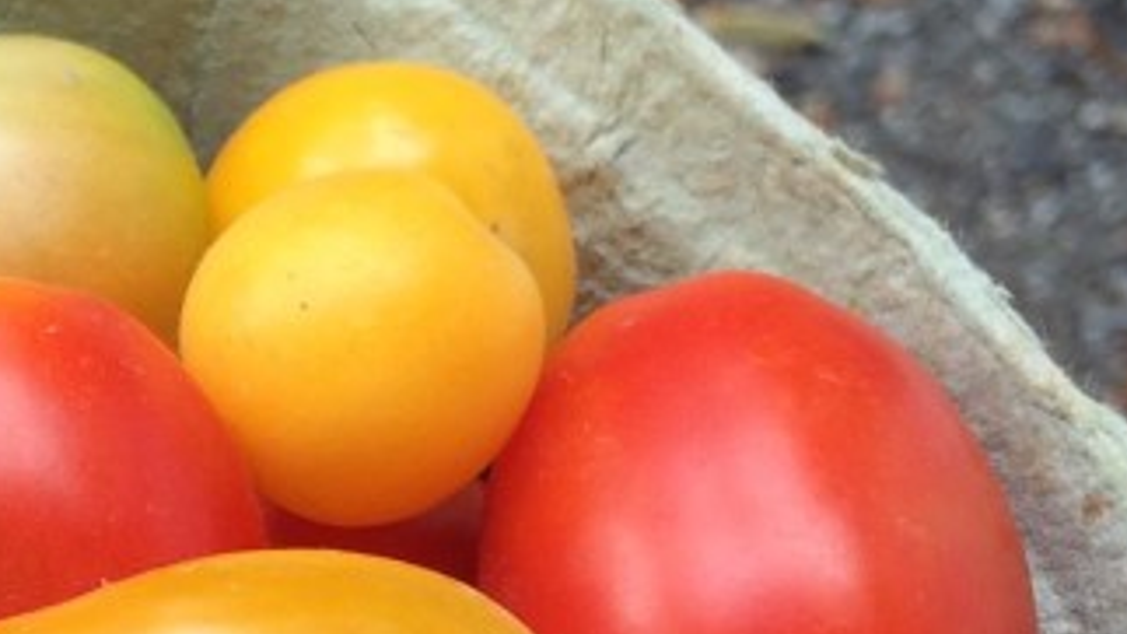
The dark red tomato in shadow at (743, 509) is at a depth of 24.3 centimetres.
